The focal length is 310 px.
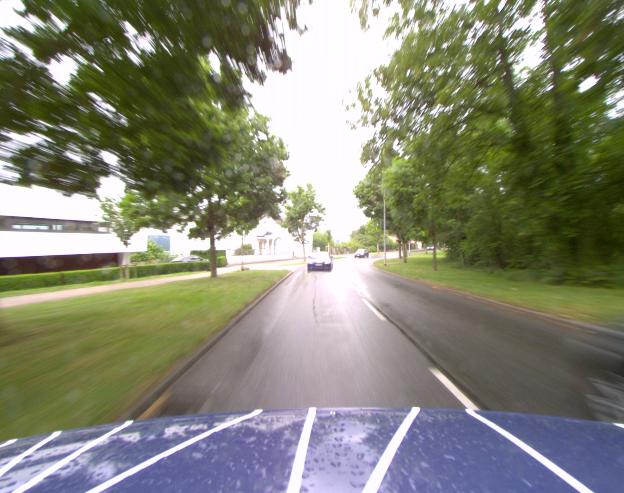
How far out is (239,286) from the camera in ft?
40.7

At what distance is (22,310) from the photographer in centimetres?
848

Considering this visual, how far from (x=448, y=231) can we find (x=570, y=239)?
56.6 feet

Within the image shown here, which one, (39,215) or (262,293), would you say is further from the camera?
(39,215)

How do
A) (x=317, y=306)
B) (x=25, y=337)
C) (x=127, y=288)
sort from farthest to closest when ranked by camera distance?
(x=127, y=288)
(x=317, y=306)
(x=25, y=337)

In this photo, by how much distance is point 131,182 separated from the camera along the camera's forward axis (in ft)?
21.0

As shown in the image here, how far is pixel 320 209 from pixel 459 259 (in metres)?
17.0

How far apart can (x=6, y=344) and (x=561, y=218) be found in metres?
13.6

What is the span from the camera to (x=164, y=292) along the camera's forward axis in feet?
36.6

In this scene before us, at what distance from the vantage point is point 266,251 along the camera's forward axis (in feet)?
160

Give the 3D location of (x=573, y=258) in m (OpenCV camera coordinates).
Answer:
(9.18, 0.45, 10.68)

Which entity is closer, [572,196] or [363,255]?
[572,196]

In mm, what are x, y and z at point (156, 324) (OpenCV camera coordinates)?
(-3098, 1566, 6088)

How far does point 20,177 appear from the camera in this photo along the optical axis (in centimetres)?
517

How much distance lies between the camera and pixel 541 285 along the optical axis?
11.1 m

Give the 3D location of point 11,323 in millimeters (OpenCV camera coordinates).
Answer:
(-6394, 1651, 6501)

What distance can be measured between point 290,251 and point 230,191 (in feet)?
109

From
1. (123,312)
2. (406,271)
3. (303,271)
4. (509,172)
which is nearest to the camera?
(123,312)

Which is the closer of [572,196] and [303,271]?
[572,196]

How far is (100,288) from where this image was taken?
47.0 ft

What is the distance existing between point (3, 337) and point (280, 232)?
144 feet

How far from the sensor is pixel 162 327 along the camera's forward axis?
584cm

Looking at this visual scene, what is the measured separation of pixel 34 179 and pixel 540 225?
44.3 ft
